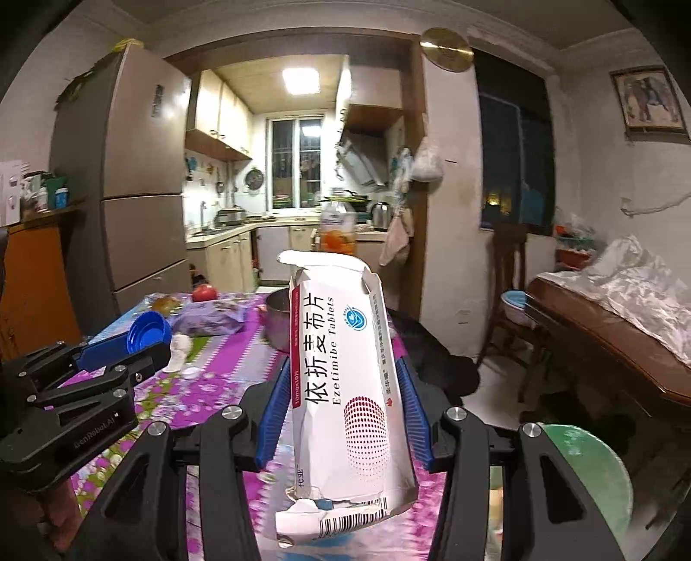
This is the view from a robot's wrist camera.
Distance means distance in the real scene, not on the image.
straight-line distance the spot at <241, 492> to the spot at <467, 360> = 1.77 metres
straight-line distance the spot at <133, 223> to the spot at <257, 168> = 2.75 metres
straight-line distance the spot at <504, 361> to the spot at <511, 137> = 1.57 metres
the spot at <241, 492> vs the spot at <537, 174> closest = the spot at <241, 492>
